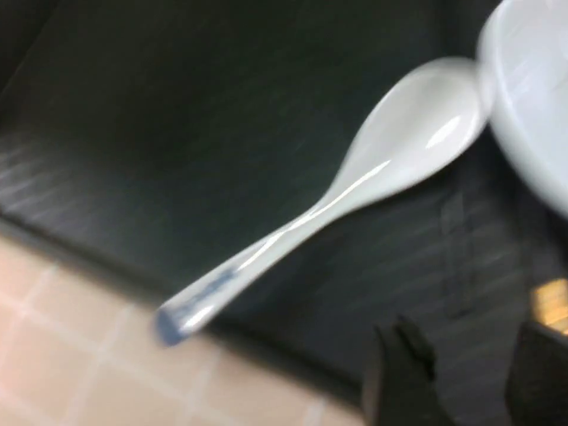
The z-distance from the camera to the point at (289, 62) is twenty-seven centimetres.
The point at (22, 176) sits twenty-eight centimetres from the camera.
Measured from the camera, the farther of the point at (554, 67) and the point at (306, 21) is the point at (306, 21).
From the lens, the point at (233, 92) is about twenty-seven centimetres away.
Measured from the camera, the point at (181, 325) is twenty-two centimetres away.
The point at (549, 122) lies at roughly twenty-three centimetres from the camera.
